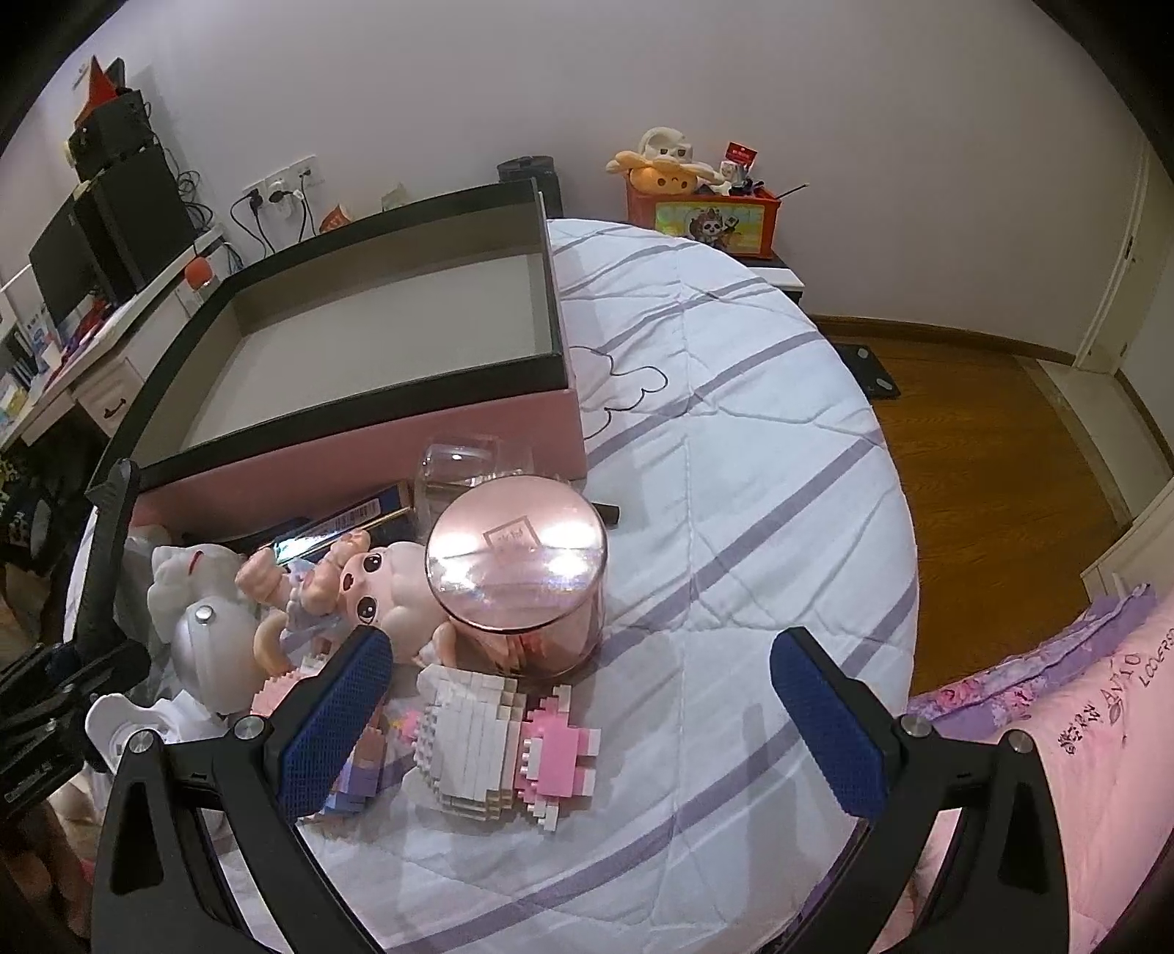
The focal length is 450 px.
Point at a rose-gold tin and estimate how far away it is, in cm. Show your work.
Position in the image: (515, 558)
Endpoints: (427, 570), (602, 580)
Apparent size = sqrt((602 - 427)**2 + (580 - 570)**2) = 175 px
Real size ~ 4.2 cm
Depth = focal length * real size / apparent size = 450 * 4.2 / 175 = 10.8 cm
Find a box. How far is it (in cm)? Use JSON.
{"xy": [731, 223], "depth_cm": 81.4}
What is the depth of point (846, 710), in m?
0.069
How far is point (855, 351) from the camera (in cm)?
124.6
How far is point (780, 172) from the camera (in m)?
0.876
